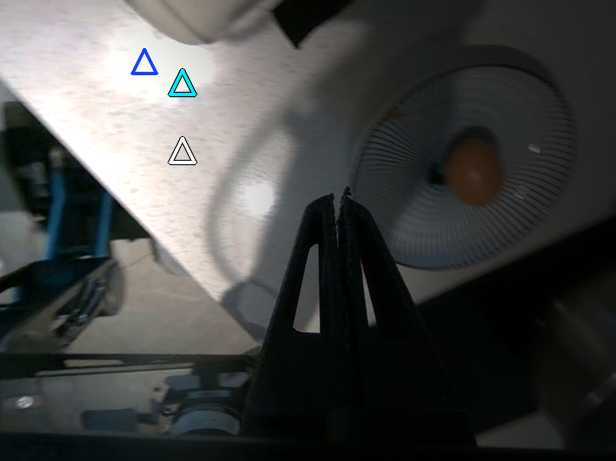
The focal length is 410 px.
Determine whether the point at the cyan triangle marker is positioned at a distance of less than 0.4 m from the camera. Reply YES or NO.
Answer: YES
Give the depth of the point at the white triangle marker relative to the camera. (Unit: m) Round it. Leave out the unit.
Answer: 0.33
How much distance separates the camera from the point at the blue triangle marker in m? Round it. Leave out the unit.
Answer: 0.29
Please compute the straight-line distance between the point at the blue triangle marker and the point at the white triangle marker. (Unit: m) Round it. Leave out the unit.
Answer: 0.07
